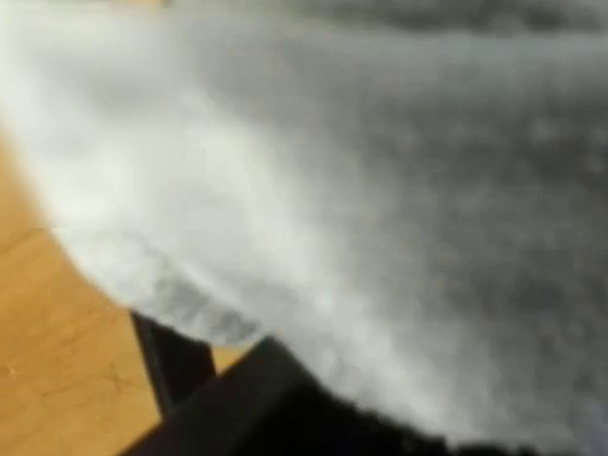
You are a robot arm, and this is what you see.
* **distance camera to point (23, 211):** 35.7 cm.
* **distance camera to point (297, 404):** 10.5 cm.
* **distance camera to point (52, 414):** 38.7 cm.
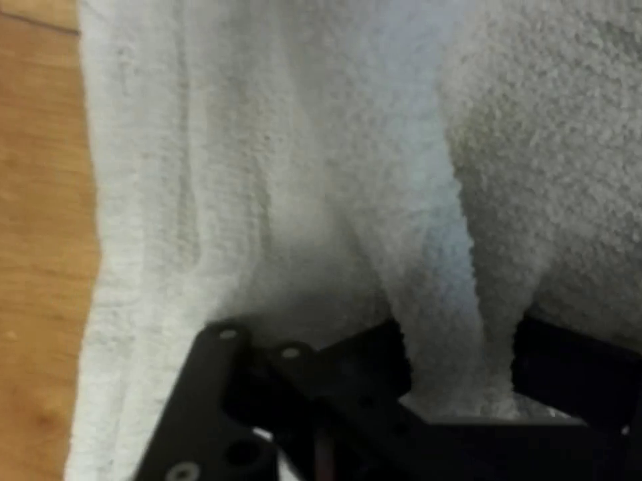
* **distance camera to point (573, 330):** 12.4 cm.
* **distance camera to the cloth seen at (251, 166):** 12.5 cm.
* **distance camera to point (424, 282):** 12.2 cm.
